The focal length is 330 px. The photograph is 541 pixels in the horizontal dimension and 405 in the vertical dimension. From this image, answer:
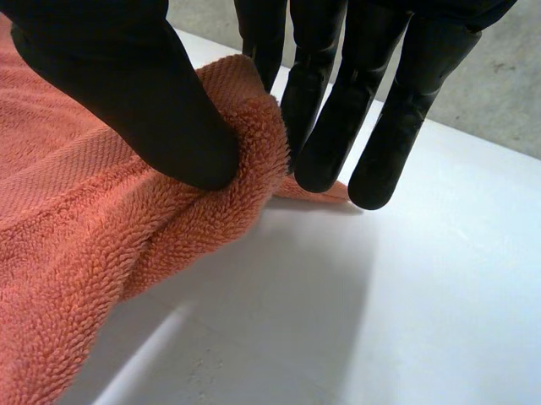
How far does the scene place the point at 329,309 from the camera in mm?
187

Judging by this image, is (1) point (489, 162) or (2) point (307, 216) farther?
(1) point (489, 162)

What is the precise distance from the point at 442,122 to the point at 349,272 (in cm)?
46.6

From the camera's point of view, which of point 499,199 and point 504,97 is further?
point 504,97

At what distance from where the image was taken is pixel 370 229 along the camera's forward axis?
0.25 m

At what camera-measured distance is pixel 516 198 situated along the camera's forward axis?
0.35m

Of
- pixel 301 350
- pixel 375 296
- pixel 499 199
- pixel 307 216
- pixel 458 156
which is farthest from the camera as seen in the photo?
pixel 458 156

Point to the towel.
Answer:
(128, 236)

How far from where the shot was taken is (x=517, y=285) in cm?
22.9

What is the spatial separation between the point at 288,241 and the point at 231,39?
54.3cm

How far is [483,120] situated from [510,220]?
31.1 centimetres

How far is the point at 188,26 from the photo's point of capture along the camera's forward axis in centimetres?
66.0

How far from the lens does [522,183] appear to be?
0.40 metres

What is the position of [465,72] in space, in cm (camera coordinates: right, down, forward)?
(31.3, -20.2, 52.1)

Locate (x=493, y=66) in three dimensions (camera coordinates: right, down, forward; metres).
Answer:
(0.345, -0.205, 0.504)

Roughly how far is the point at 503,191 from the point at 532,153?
0.25 m

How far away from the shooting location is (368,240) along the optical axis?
24.1 centimetres

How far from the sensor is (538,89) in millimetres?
496
